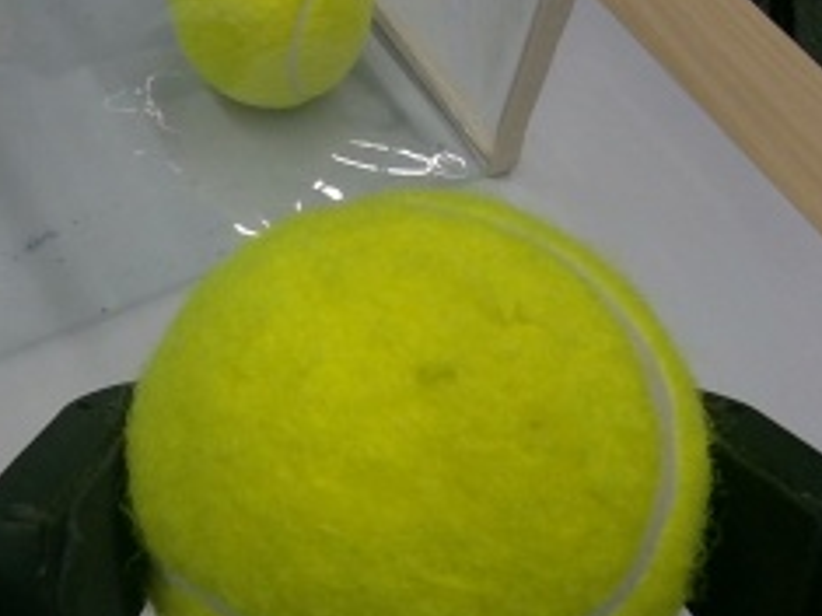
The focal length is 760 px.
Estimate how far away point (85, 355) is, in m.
0.225
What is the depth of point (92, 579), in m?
0.074
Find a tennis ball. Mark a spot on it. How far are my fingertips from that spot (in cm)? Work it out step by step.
Where the fingertips would meet: pixel (398, 431), depth ≈ 11.2 cm
Tennis ball: pixel (417, 463), depth ≈ 7.1 cm
Forward = object depth - fingertip depth = 7.1 - 11.2 = -4.1 cm
Right of the fingertips ≈ -0.1 cm
Down from the fingertips ≈ 0.1 cm
Total distance = √(forward² + right² + down²) = √((-4.1)² + (-0.1)² + 0.1²) = 4.1 cm
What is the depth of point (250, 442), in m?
0.074
